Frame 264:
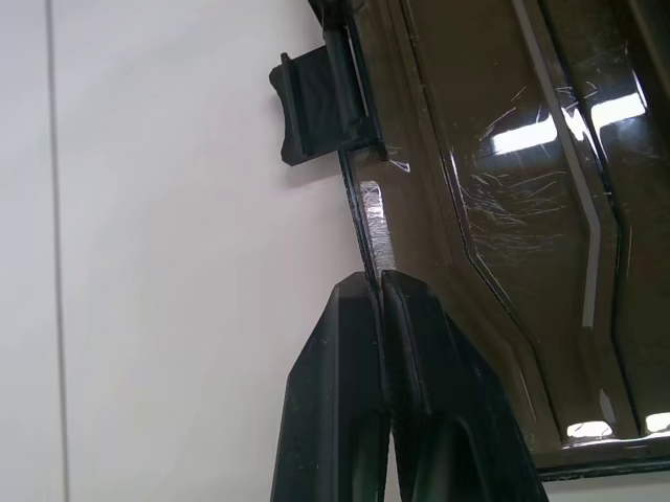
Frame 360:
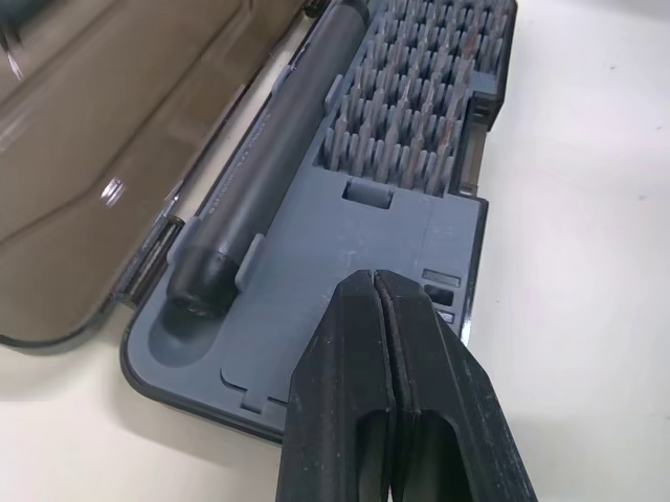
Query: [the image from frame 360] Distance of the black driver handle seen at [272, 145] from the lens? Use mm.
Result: 120 millimetres
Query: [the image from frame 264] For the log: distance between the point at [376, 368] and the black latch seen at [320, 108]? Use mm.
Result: 81 millimetres
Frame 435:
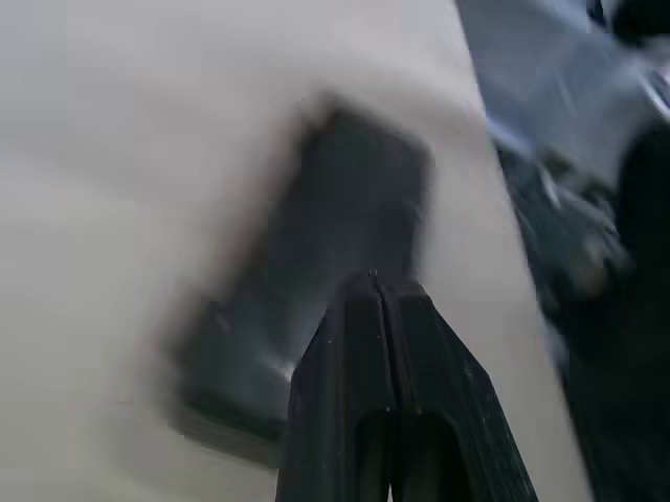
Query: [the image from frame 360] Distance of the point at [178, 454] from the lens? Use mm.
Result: 95 millimetres
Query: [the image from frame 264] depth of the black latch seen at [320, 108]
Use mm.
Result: 119 millimetres
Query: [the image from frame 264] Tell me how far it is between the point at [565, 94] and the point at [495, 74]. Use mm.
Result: 18 millimetres
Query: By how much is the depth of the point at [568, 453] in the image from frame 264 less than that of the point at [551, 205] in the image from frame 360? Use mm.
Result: 43 millimetres
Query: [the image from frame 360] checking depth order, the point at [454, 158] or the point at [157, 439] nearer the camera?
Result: the point at [157, 439]
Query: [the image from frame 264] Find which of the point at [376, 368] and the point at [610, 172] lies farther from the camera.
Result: the point at [610, 172]
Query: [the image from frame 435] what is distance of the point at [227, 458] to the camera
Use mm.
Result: 138 millimetres
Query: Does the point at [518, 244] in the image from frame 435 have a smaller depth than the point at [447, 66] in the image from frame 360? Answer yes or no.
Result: no
